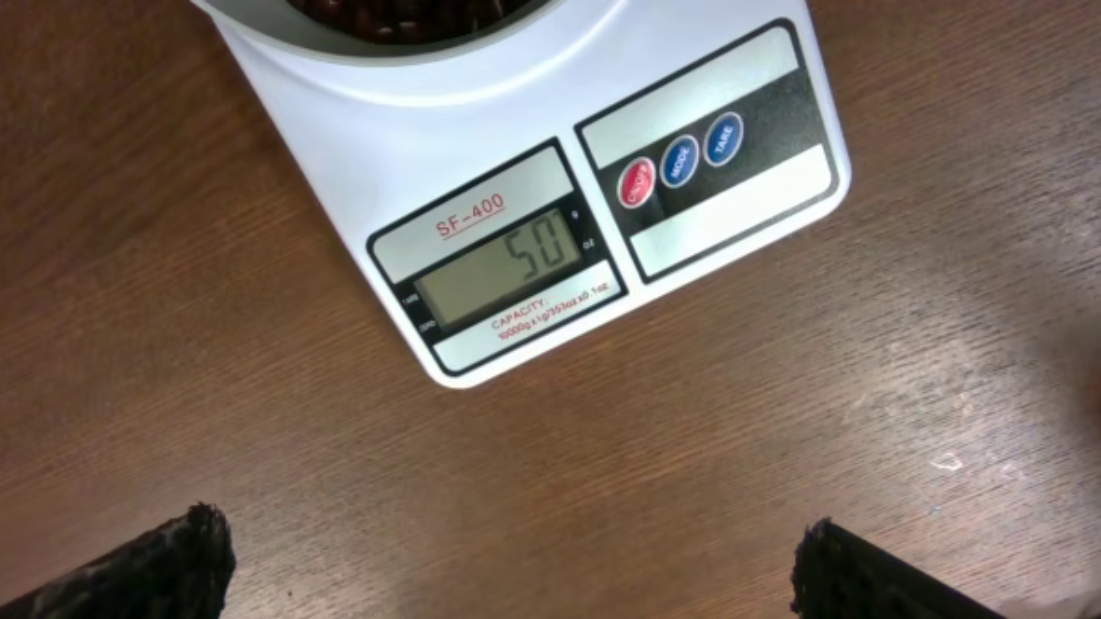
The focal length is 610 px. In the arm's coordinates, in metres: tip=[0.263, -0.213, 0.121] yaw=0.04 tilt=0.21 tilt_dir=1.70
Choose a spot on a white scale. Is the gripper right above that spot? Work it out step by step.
White scale: at (554, 165)
Going straight down, the gripper lands at: (528, 353)
Error right in the image ≈ 0.006 m
Error up in the image ≈ 0.062 m
Image right, in the arm's axes = (cos(yaw), sin(yaw)) = (cos(0.04), sin(0.04)) = (0.999, 0.040)
Image up, in the arm's axes = (-sin(yaw), cos(yaw)) = (-0.040, 0.999)
Move = error right × image right + error up × image up = 0.006 × (0.999, 0.040) + 0.062 × (-0.040, 0.999) = (0.004, 0.062) m
Target = tip + move = (0.263, -0.213) + (0.004, 0.062) = (0.267, -0.151) m
Length of the move = √(0.004² + 0.062²) = 0.062 m
Lined up (within 0.02 m)? 0.062 ≥ 0.02, so no
